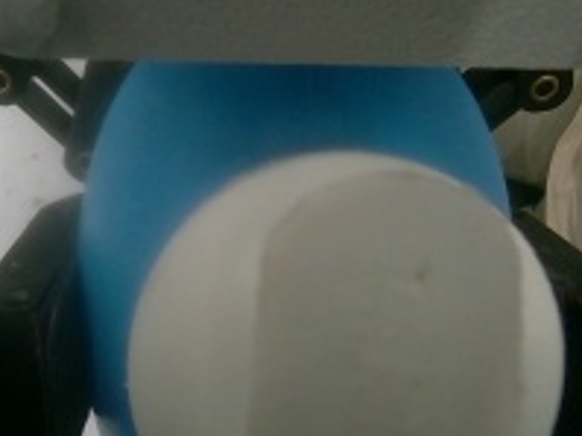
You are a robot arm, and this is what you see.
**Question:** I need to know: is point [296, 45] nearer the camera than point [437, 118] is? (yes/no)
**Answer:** yes

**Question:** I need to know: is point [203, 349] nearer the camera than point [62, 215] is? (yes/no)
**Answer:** yes

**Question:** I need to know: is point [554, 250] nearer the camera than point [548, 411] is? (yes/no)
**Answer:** no

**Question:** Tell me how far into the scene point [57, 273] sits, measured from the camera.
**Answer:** about 8.0 cm

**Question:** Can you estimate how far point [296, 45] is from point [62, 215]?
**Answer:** about 5.6 cm

